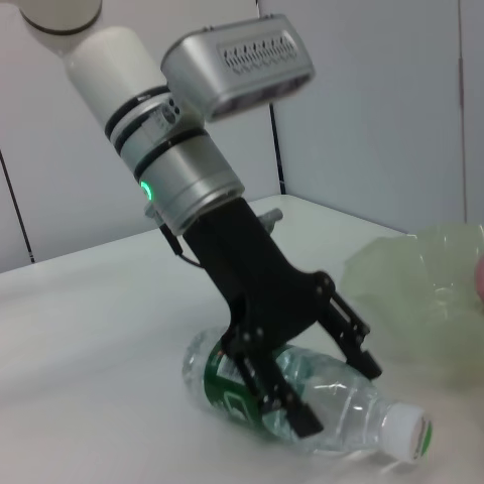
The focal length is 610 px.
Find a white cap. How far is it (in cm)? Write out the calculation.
Pixel: (405, 434)
Endpoints: (397, 459), (415, 406)
Apparent size = sqrt((415 - 397)^2 + (459 - 406)^2) = 56 px
Physical size: about 3.2 cm
Depth = focal length * physical size / apparent size = 610 * 3.2 / 56 = 34.9 cm
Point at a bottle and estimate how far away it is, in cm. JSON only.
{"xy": [360, 420], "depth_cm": 37.2}
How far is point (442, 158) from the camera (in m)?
0.653
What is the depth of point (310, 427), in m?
0.350
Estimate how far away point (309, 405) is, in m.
0.354
